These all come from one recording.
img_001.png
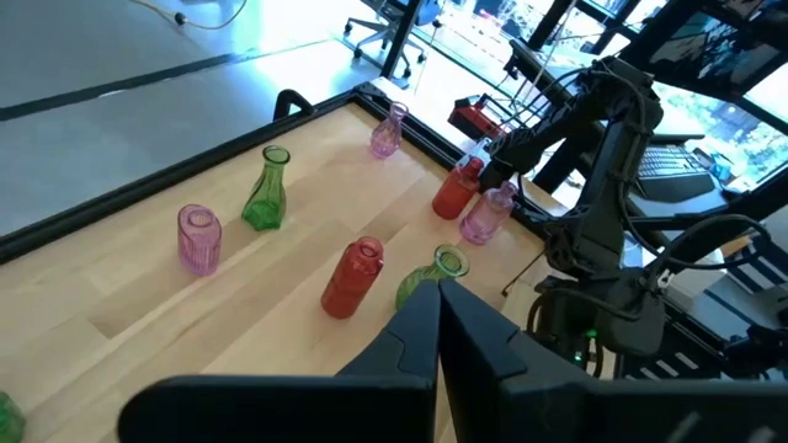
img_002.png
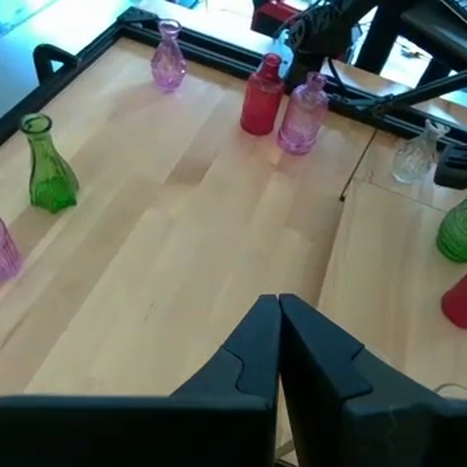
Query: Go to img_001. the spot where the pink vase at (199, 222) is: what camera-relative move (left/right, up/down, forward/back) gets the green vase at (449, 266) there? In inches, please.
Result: left: 12.1, up: 2.3, back: 2.1
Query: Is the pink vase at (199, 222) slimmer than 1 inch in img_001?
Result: no
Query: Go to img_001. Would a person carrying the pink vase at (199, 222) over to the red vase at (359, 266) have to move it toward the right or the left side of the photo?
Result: right
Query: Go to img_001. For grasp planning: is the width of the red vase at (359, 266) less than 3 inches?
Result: yes
